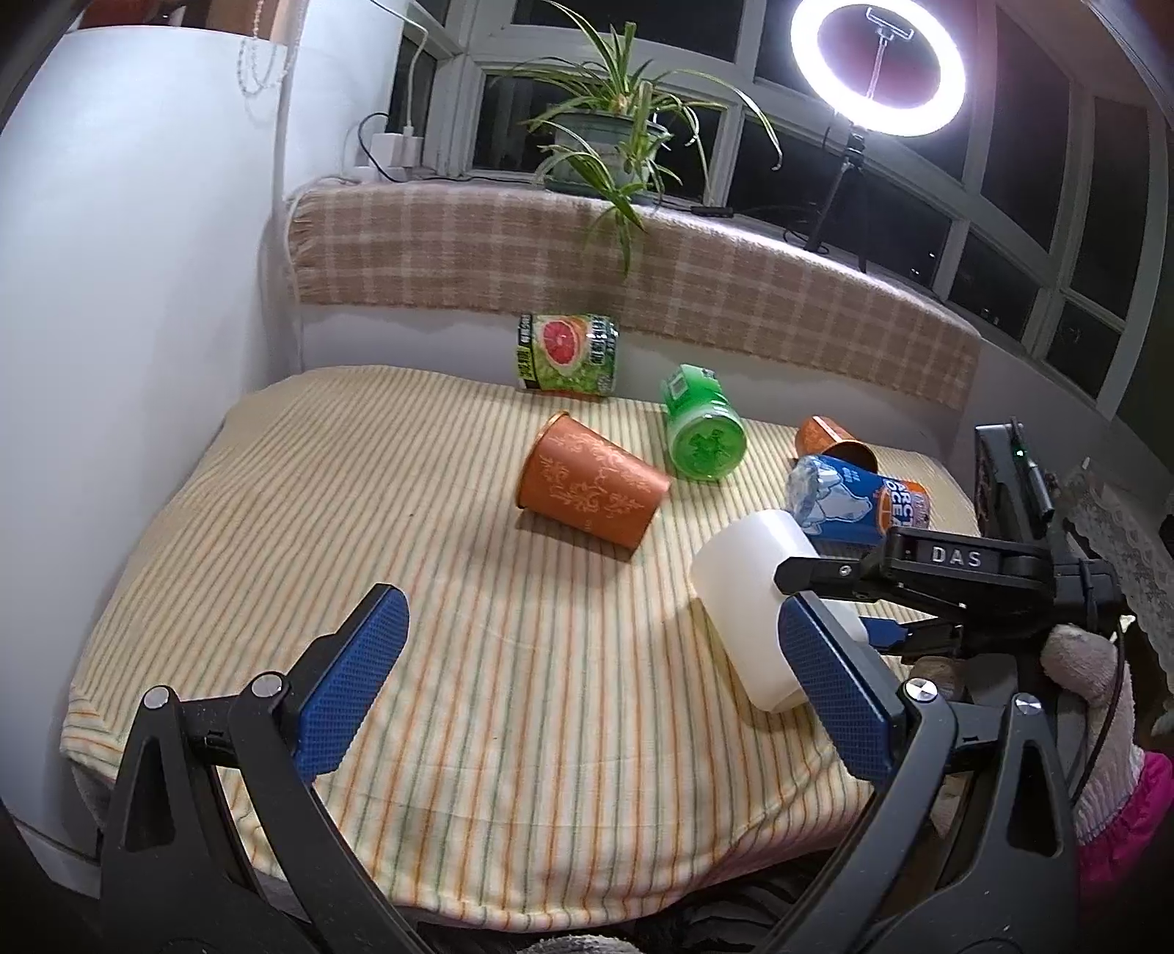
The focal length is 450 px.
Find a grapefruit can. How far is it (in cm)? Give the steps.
Pixel: (564, 352)
Edges: (517, 350), (615, 356)
Size in the image = sqrt((615 - 517)^2 + (356 - 350)^2) = 98 px
Physical size ≈ 9.4 cm
Distance = focal length * physical size / size in the image = 450 * 9.4 / 98 = 43.2 cm
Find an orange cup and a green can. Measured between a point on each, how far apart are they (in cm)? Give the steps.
Orange cup: pixel (577, 478), depth ≈ 26.9 cm
Green can: pixel (706, 435), depth ≈ 34.9 cm
Difference in the image plane ≈ 10.5 cm
Depth difference = 34.9 - 26.9 = 8.0 cm
Total distance = sqrt(difference in the image plane^2 + depth difference^2) = sqrt(10.5^2 + 8.0^2) = 13.2 cm
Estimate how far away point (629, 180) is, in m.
0.36
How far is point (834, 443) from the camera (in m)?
0.35
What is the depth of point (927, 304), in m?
0.46
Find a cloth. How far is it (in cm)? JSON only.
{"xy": [430, 243], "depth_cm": 40.8}
